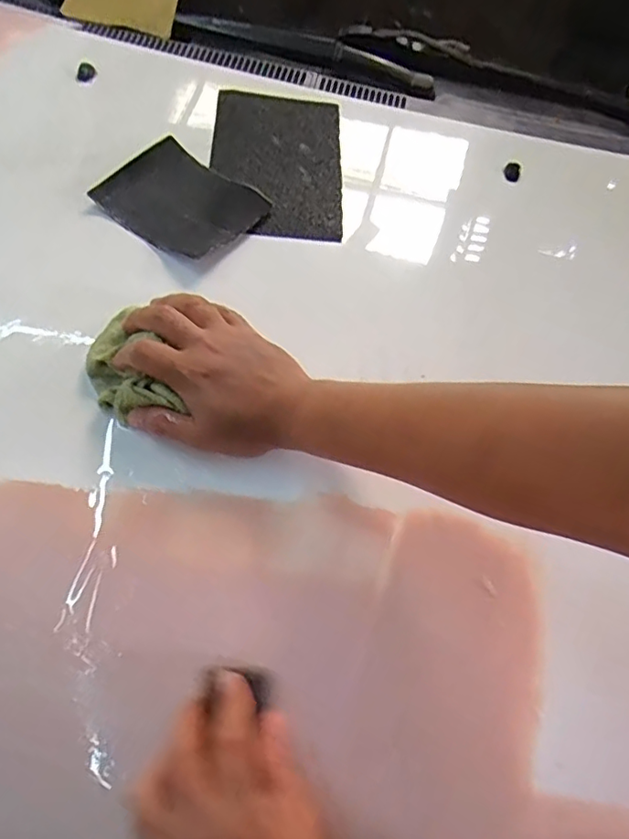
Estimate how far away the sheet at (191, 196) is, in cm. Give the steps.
Edge pixels: (88, 192), (271, 208)
Actual span ≈ 18.0 cm
Span in pixels = √((271 − 88)² + (208 − 192)²) = 184 px
Focal length ≈ 570 px
Depth = focal length × actual span ÷ span in pixels = 570 × 18.0 ÷ 184 = 55.8 cm
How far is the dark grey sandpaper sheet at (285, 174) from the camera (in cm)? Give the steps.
Edge pixels: (276, 96), (276, 237)
Actual span ≈ 15.2 cm
Span in pixels = 237 − 96 = 141 px
Depth = focal length × actual span ÷ span in pixels = 570 × 15.2 ÷ 141 = 61.4 cm
